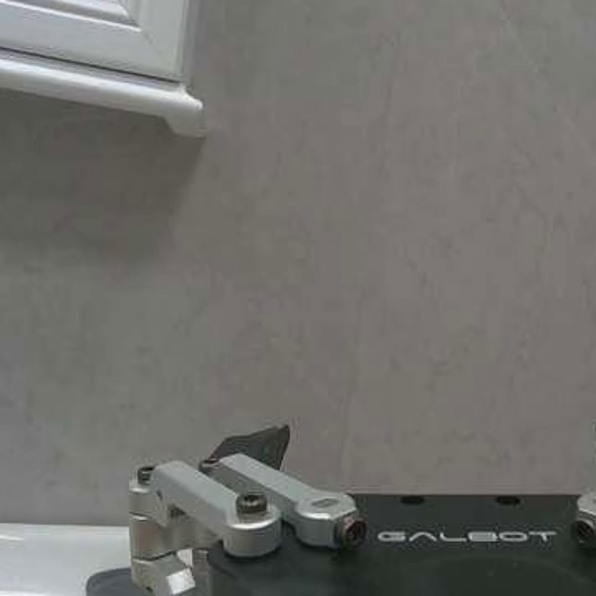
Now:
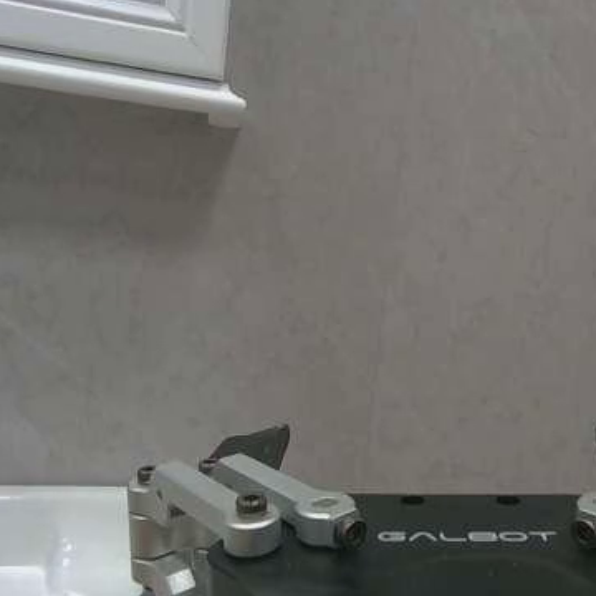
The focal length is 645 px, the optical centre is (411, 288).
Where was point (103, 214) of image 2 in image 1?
[54, 225]
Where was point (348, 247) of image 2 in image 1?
[321, 268]
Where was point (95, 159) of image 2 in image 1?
[47, 166]
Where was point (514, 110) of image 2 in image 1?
[503, 127]
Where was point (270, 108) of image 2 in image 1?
[240, 117]
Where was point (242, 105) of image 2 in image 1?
[199, 107]
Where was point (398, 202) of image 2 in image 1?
[376, 222]
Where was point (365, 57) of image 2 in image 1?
[343, 66]
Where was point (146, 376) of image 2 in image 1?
[94, 403]
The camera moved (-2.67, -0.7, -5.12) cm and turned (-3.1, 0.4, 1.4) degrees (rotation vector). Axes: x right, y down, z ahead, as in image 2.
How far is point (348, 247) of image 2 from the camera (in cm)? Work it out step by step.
Match in image 1: (321, 268)
Lens distortion: small
With the camera's turn undone = (321, 268) rotated by (3.1, -0.4, -1.4) degrees = (315, 235)
Parallax in x = 315 − 348 = -33 px
Pixels from centre = 315 − 411 = -96 px
Depth = (focal length × move right − pixels from centre × move ahead) / parallax = (645 × (-2.67) − (-96) × (-5.12)) / (-33) = (-1722.15 − 491.52) / (-33) = -2213.67 / (-33) = 67.1 cm
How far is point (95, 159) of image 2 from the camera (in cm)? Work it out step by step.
Match in image 1: (47, 166)
Lens distortion: small
With the camera's turn undone = (47, 166) rotated by (3.1, -0.4, -1.4) degrees = (33, 138)
Parallax in x = 33 − 95 = -62 px
Pixels from centre = 33 − 411 = -378 px
Depth = (focal length × move right − pixels from centre × move ahead) / parallax = (645 × (-2.67) − (-378) × (-5.12)) / (-62) = (-1722.15 − 1935.36) / (-62) = -3657.51 / (-62) = 59.0 cm
